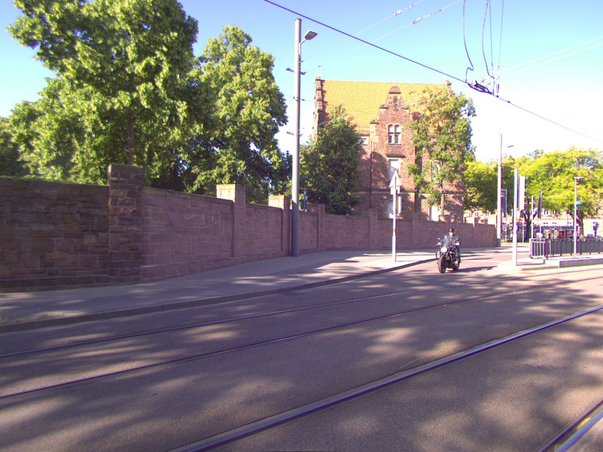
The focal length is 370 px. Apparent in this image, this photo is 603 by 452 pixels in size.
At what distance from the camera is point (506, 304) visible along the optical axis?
7659 millimetres

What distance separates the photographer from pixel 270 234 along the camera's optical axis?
1588cm

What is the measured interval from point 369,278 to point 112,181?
294 inches

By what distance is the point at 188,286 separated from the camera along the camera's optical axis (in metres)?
8.47

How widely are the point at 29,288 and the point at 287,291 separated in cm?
555

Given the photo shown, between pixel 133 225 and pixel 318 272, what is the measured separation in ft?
17.7

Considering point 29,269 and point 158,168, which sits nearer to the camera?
point 29,269

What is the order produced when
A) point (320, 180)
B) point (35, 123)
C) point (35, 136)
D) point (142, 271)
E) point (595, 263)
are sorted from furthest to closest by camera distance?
point (320, 180)
point (595, 263)
point (35, 123)
point (35, 136)
point (142, 271)

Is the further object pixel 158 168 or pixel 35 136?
pixel 158 168

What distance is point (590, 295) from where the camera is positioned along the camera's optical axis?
8816 mm

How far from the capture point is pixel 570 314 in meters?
6.98

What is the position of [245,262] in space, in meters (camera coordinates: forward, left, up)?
(12.92, 1.93, -1.22)

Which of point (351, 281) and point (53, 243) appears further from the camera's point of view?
point (351, 281)

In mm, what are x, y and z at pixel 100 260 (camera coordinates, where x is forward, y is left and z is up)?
(8662, 4715, -791)

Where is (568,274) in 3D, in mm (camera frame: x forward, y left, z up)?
(13210, -9463, -1656)

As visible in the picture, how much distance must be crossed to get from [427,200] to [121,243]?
38.1 meters

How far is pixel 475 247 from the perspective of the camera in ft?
94.7

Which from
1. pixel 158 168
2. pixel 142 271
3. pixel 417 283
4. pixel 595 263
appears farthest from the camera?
pixel 158 168

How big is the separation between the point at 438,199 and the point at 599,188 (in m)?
28.3

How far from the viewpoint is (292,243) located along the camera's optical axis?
1701cm

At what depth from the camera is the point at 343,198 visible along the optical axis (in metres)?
25.6

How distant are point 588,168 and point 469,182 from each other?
16.0 m

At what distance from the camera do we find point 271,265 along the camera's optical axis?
41.5 feet
